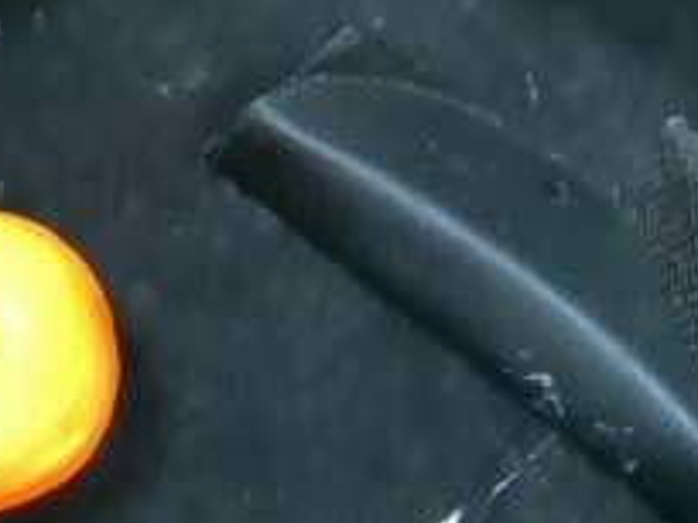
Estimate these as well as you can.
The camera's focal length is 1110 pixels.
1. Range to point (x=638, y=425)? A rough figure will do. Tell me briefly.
Looks like 320 millimetres.
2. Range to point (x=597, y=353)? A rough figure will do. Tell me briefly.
Looks like 316 millimetres.
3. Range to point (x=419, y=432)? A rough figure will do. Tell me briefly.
Looks like 330 millimetres.
